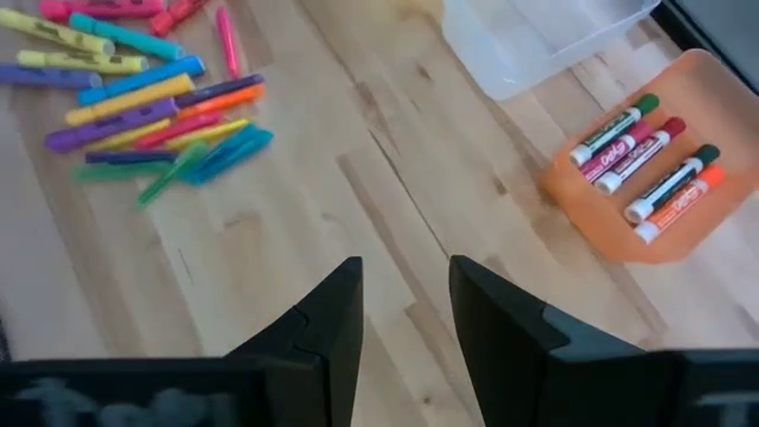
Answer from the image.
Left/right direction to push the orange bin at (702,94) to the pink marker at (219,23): left.
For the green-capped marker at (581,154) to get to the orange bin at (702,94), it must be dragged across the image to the right.
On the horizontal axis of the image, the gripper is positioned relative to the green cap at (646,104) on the left.
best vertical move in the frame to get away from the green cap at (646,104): down
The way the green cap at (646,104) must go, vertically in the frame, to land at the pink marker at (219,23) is up.
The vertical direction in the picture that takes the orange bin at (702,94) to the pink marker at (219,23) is up.
